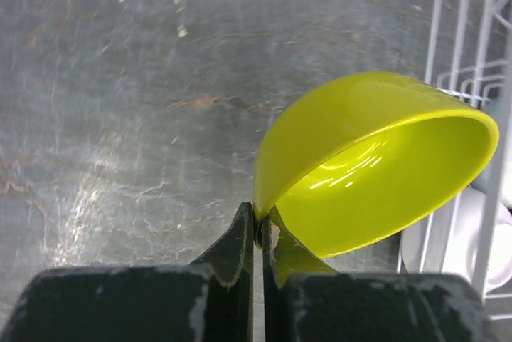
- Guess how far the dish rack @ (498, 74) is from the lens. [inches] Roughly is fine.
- 13 in
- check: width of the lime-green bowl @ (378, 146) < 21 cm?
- yes
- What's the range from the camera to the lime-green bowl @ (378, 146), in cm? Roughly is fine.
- 18 cm
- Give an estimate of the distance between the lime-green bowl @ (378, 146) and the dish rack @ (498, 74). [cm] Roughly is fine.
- 26 cm
